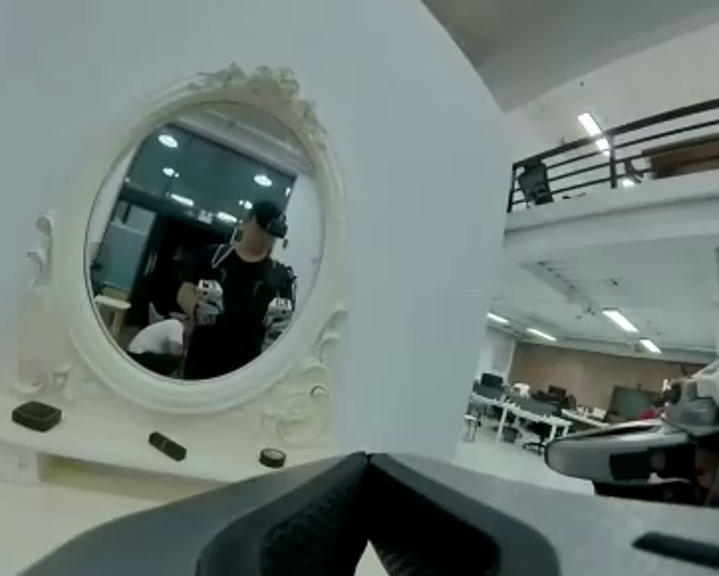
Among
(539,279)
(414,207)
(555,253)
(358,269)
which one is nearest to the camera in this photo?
(358,269)

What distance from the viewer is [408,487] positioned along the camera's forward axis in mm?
78

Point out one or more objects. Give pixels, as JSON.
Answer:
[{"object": "oval mirror", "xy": [207, 255]}]

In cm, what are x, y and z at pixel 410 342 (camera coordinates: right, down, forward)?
(13.2, 14.2, 76.1)

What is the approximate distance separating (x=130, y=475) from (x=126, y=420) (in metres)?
0.102

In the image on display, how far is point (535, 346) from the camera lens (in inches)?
254.87

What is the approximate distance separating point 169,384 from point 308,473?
531mm

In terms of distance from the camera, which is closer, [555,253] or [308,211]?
[308,211]

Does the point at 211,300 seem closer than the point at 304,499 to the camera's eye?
No

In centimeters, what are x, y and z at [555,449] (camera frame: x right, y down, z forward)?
(14.8, 12.0, 18.2)

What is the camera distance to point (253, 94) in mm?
542

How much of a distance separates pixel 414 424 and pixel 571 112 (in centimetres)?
584.6

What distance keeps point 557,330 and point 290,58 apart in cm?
722.2

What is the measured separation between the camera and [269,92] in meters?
0.549

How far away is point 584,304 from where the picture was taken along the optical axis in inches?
160.57

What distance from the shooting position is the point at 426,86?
0.808 metres

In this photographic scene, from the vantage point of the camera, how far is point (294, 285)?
2.033 feet

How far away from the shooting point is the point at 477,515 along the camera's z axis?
0.058 meters
